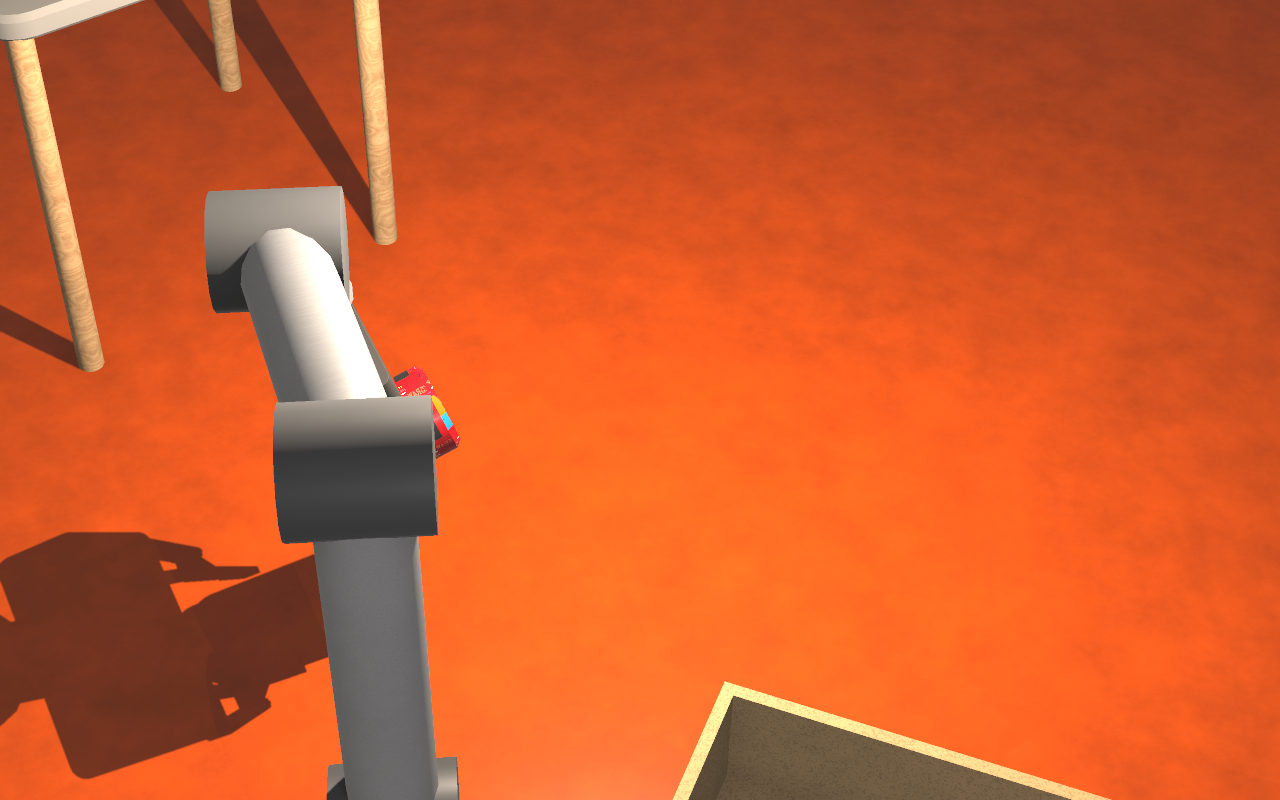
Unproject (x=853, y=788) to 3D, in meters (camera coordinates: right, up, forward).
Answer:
(0.191, -0.347, 1.836)

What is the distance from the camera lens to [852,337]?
91.89 inches

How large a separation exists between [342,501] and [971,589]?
89.5 cm

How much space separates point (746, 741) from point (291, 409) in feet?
2.135

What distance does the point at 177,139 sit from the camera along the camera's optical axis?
257.7 cm

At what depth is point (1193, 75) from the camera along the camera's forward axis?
2722mm

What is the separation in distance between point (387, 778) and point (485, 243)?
0.983m

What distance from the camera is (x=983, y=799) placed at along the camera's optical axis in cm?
178.0

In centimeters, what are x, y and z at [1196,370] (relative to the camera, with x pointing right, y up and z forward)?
(62.4, 3.3, 230.5)

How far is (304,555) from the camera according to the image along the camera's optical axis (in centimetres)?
207.9

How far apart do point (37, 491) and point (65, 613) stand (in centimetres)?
17.6

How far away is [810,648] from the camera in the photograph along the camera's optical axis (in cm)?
200.5

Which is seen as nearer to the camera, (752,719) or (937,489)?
(752,719)

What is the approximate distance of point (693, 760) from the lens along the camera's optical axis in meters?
1.759

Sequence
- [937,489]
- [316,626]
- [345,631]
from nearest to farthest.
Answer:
[345,631]
[316,626]
[937,489]

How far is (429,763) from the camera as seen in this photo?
1.603 m

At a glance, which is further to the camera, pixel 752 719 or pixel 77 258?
pixel 77 258

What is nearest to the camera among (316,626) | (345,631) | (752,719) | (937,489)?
(345,631)

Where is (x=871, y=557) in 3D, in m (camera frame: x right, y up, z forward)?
(0.235, -0.160, 2.092)

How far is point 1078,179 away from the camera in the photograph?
255.4cm

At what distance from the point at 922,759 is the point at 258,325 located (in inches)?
27.05

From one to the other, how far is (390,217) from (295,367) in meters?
0.987
